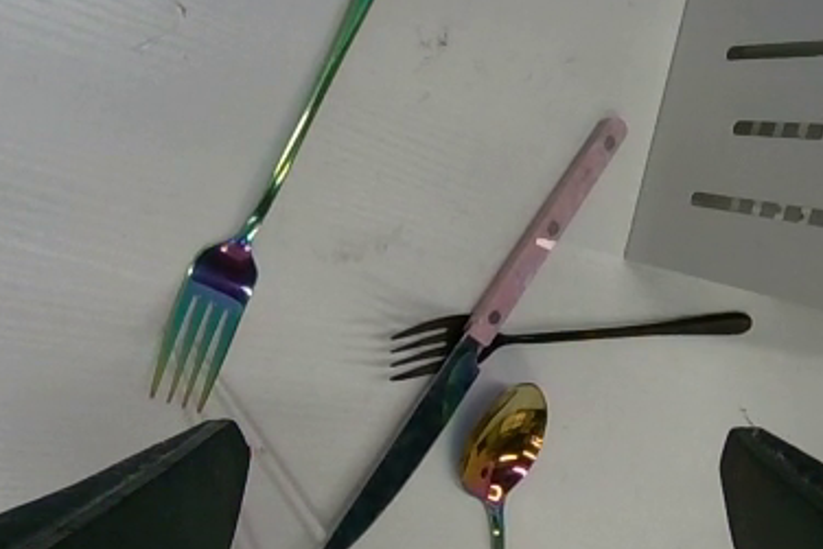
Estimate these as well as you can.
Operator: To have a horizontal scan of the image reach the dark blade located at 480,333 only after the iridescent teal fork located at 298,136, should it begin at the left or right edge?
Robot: Left
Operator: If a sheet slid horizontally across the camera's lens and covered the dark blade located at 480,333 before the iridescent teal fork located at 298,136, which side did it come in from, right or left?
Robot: Right
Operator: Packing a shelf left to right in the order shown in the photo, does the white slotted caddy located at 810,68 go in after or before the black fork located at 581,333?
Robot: After
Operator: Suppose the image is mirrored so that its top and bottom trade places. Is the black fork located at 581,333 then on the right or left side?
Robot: Right
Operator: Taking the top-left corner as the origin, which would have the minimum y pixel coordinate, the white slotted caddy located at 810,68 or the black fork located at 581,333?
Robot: The white slotted caddy
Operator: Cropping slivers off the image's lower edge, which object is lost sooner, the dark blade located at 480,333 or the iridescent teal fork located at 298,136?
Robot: The dark blade
